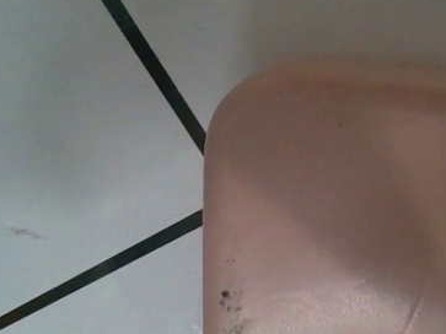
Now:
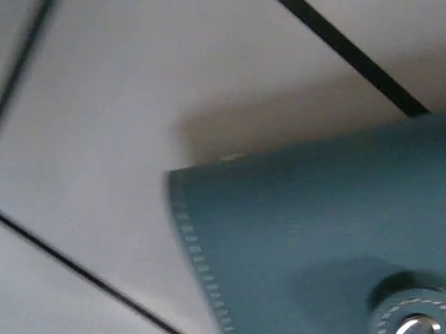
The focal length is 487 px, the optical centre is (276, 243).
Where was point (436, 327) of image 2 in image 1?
out of view
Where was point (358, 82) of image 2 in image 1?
out of view
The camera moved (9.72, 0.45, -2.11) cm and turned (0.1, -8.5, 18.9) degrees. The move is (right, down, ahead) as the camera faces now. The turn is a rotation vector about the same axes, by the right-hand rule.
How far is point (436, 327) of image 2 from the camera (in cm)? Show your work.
In image 1: out of view, so can't triangulate
Depth ≈ 11.7 cm
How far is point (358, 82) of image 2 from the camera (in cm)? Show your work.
In image 1: out of view, so can't triangulate
Depth ≈ 11.1 cm
